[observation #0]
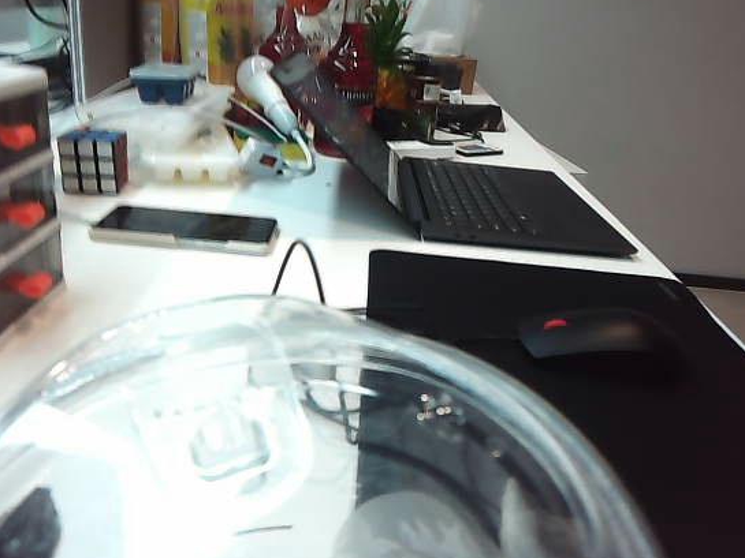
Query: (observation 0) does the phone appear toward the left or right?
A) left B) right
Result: A) left
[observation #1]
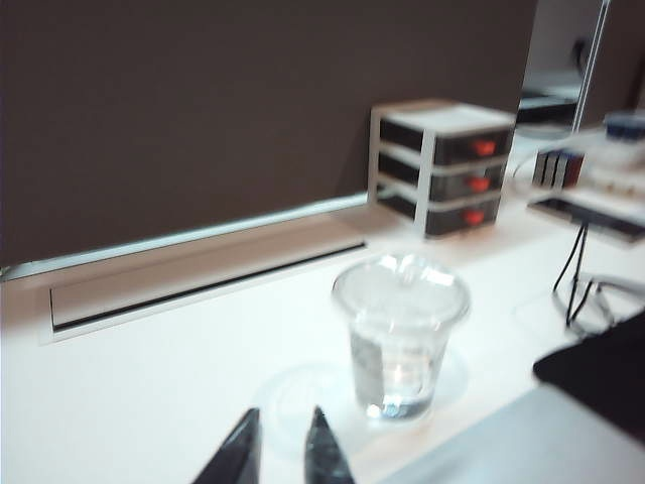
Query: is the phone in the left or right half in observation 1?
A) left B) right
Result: B) right
